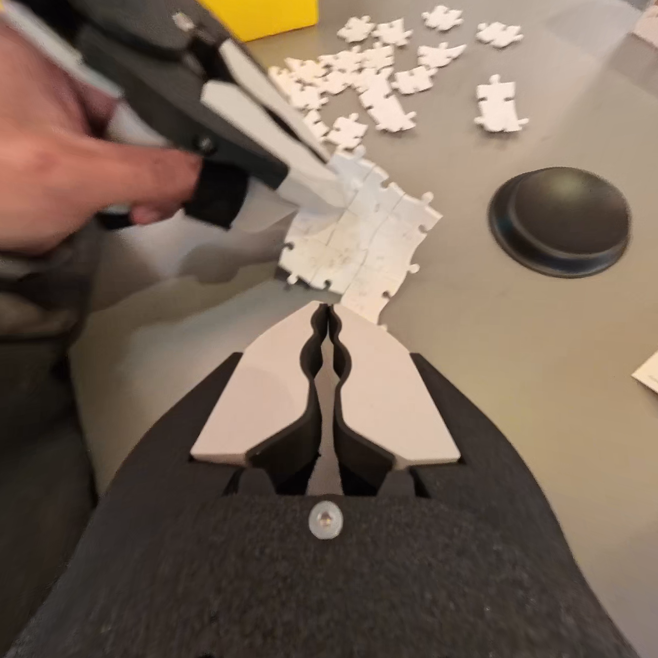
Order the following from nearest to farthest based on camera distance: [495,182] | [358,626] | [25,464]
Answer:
[358,626], [25,464], [495,182]

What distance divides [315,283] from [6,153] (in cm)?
14.5

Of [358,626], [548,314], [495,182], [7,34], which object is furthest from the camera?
[495,182]

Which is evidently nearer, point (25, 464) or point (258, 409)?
point (258, 409)

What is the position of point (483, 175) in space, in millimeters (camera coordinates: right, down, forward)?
(121, -121, 217)

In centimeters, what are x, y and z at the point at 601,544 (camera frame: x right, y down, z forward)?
(13.8, 10.9, 14.0)

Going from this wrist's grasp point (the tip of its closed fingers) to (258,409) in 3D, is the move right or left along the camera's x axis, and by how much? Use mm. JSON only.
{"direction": "left", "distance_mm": 18}

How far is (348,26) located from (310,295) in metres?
0.300

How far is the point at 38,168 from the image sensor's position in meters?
0.107

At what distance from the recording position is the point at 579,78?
240 mm

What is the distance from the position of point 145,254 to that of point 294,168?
0.159 metres

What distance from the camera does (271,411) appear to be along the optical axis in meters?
0.074

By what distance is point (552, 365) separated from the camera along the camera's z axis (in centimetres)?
16.9

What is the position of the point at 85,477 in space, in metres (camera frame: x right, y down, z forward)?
(-0.144, 0.088, 0.163)

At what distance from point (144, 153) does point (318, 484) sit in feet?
0.609

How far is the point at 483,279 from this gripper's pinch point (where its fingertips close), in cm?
12.0

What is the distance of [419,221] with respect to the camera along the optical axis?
0.168 m

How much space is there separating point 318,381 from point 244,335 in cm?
6.1

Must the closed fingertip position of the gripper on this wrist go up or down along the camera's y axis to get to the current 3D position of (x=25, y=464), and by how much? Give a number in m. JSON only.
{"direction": "down", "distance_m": 0.080}

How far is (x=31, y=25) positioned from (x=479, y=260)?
0.228 metres

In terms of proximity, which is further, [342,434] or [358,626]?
[342,434]

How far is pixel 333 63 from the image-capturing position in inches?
10.54

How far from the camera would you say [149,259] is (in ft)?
0.713

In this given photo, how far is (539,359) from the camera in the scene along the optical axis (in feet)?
0.559

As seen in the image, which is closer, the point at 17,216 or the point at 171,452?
the point at 171,452

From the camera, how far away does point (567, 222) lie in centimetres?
18.4

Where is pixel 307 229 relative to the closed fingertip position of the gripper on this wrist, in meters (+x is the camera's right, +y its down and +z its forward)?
(-0.013, -0.055, 0.038)
